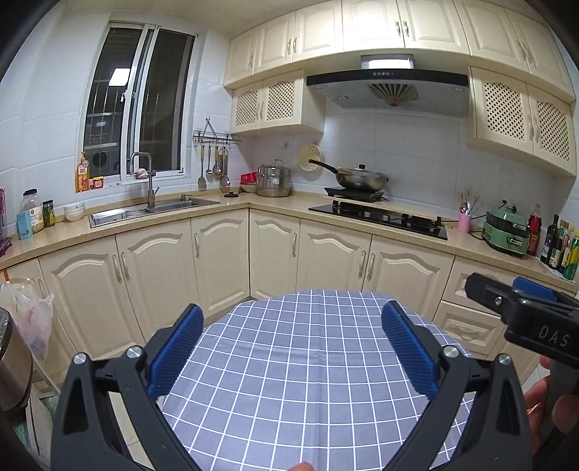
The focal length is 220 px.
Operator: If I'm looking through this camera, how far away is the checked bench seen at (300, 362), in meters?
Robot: ~0.35 meters.
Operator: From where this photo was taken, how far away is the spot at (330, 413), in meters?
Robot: ~0.25 meters.
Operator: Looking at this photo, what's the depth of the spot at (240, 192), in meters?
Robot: ~1.98 meters.
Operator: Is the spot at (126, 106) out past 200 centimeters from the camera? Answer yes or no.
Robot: No.
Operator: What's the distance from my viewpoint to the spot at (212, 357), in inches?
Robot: ~13 inches.
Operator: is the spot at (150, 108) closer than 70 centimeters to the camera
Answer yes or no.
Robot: No.
